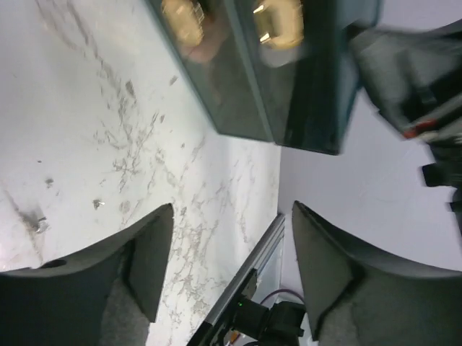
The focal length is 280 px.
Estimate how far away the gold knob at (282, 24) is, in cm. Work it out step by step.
Physical span ≈ 3.0 cm
Endpoints: (256, 24), (302, 24)
Apparent span = 302 − 256 = 46 px
Depth = focal length × physical span / apparent span = 280 × 3.0 / 46 = 18.3 cm
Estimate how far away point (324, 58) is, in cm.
20.6
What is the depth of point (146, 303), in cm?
10.4
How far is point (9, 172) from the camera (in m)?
0.17
